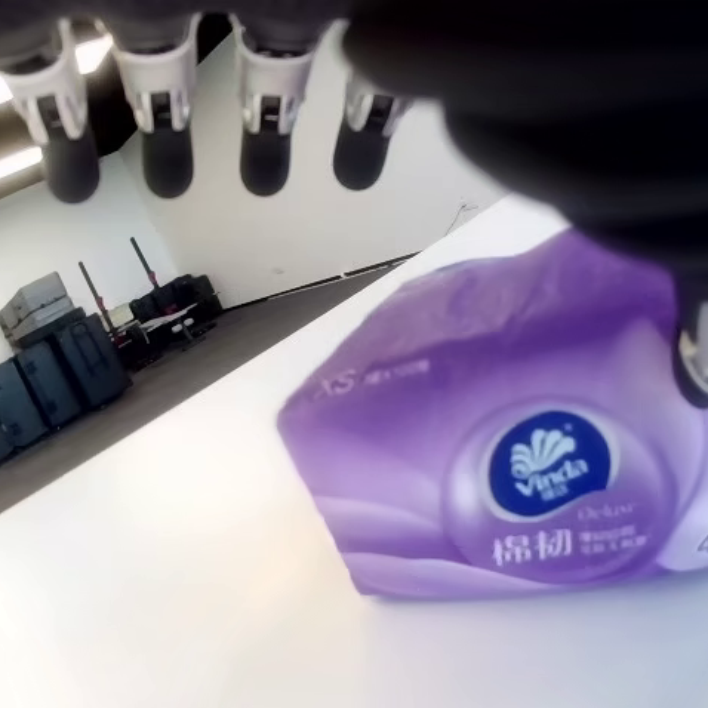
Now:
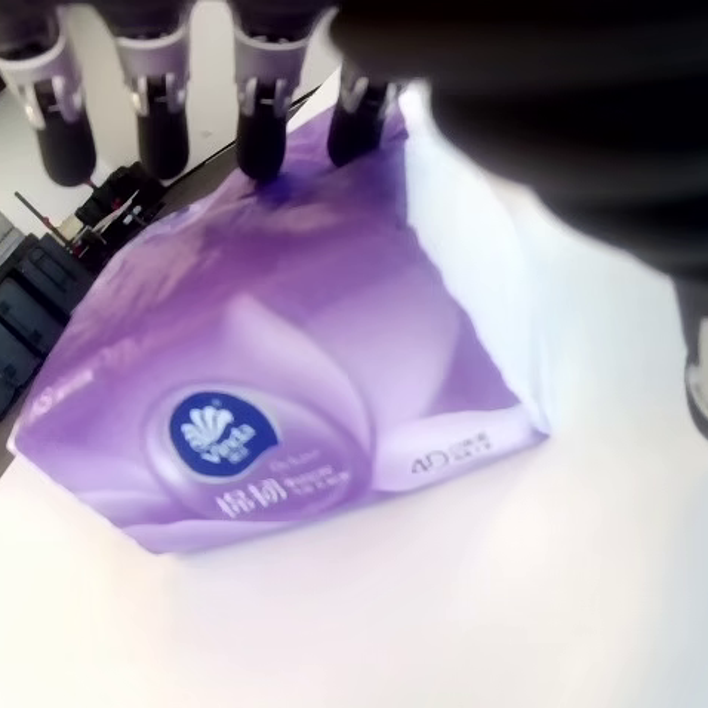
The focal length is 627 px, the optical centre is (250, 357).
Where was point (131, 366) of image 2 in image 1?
moved
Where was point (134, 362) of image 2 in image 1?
moved
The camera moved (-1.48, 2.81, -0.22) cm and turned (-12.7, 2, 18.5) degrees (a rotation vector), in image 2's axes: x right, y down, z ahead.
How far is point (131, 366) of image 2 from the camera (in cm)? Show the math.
In image 1: it moved, so can't triangulate
Estimated depth ≈ 12.3 cm
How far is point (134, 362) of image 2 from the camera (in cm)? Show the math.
In image 1: it moved, so can't triangulate
Estimated depth ≈ 12.2 cm
